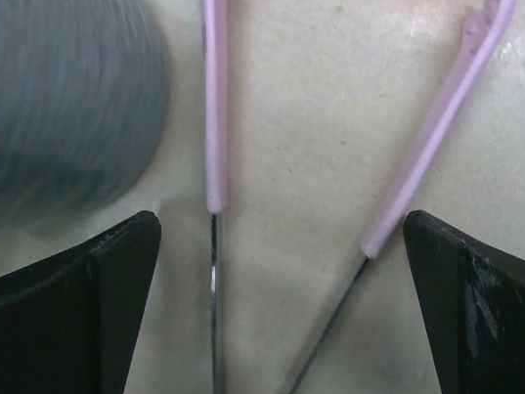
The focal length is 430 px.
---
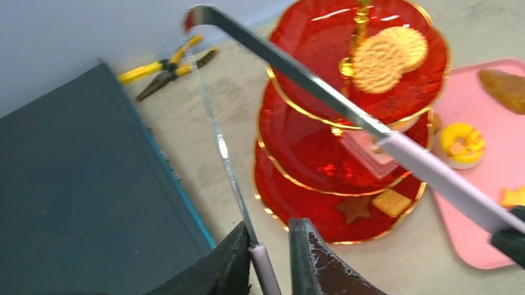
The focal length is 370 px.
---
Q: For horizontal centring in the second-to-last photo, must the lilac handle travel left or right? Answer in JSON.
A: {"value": "left"}
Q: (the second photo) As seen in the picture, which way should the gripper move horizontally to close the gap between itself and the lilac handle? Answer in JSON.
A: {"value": "right"}
